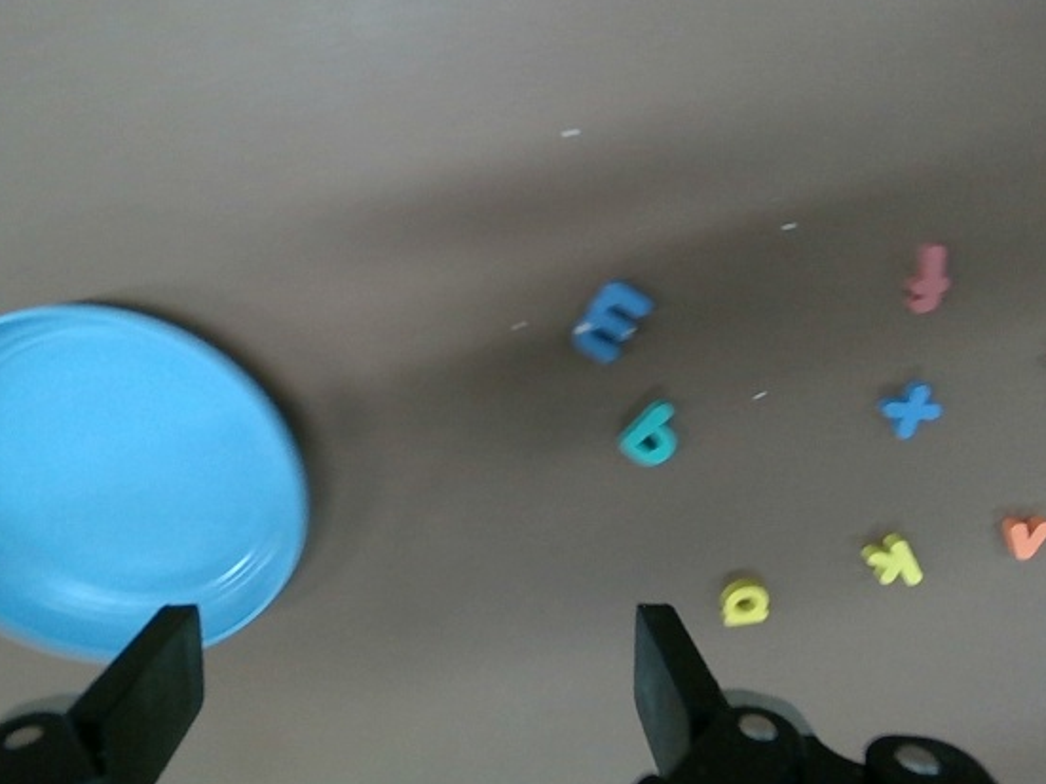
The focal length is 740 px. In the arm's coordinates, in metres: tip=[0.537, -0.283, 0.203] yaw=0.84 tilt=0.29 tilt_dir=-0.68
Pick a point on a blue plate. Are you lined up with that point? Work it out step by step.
Blue plate: at (88, 467)
Where the gripper would land: (438, 313)
Offset right in the image ≈ -0.180 m
Offset up in the image ≈ -0.076 m
Image right, in the arm's axes = (cos(yaw), sin(yaw)) = (cos(0.84), sin(0.84)) = (0.667, 0.745)
Image up, in the arm's axes = (-sin(yaw), cos(yaw)) = (-0.745, 0.667)
Move = offset right × image right + offset up × image up = -0.180 × (0.667, 0.745) + (-0.076) × (-0.745, 0.667) = (-0.063, -0.185) m
Target = tip + move = (0.537, -0.283) + (-0.063, -0.185) = (0.474, -0.468) m
Distance to move = √((-0.063)² + (-0.185)²) = 0.195 m
Lined up (within 0.02 m)? 0.195 ≥ 0.02, so no
